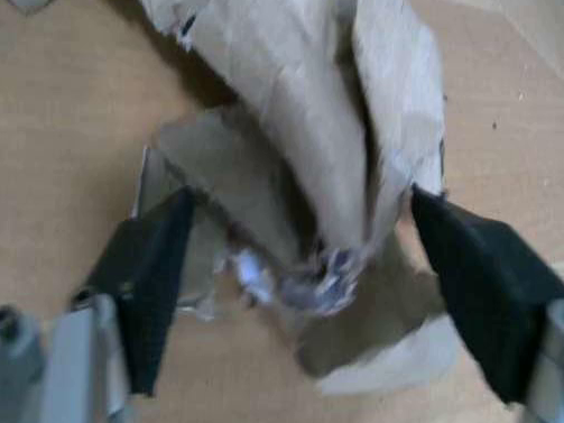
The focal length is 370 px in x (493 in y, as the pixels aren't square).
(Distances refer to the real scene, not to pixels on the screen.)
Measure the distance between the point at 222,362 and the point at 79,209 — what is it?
63mm

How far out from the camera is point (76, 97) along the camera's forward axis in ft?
0.424

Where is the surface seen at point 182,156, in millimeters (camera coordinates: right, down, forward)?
(-38, -15, 133)

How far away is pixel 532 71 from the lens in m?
0.254

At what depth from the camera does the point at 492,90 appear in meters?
0.230

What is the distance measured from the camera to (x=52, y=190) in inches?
4.62

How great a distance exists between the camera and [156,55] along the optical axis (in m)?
0.147

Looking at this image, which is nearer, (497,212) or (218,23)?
(218,23)

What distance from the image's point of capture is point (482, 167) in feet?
0.668

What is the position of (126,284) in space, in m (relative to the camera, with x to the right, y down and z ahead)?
(-0.038, 0.013, 0.087)

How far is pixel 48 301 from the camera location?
10.8 cm

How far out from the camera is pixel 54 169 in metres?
0.119

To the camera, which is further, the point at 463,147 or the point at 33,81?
the point at 463,147

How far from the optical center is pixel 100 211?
0.398 feet

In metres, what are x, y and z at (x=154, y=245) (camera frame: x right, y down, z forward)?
(-0.036, 0.007, 0.100)

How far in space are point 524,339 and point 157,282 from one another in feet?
0.302

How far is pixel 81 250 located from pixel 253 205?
0.060m

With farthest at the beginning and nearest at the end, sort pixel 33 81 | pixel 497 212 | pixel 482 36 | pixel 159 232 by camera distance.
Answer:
pixel 482 36
pixel 497 212
pixel 33 81
pixel 159 232

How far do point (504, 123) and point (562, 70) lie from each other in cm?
9.2

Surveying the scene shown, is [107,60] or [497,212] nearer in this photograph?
[107,60]

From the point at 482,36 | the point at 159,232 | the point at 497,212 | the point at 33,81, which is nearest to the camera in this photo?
the point at 159,232

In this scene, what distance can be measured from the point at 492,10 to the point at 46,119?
28.2cm
